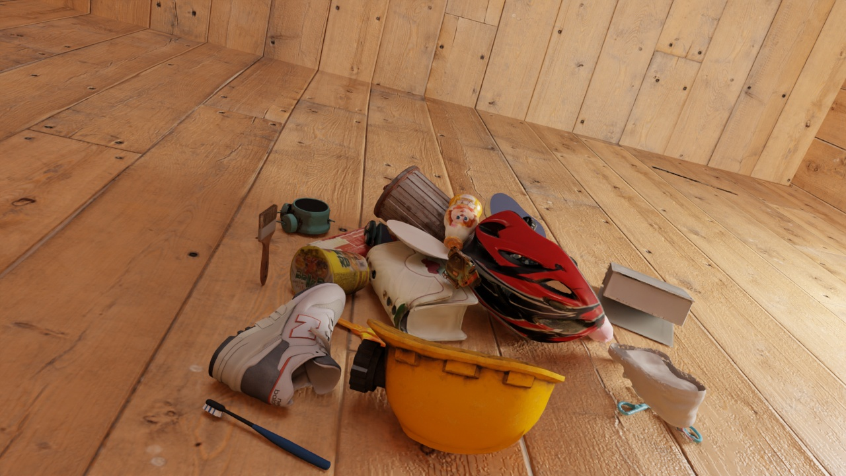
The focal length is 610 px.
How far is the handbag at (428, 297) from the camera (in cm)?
103.0
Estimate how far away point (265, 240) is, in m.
0.97
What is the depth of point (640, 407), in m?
0.94
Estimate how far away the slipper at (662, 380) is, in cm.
95.9
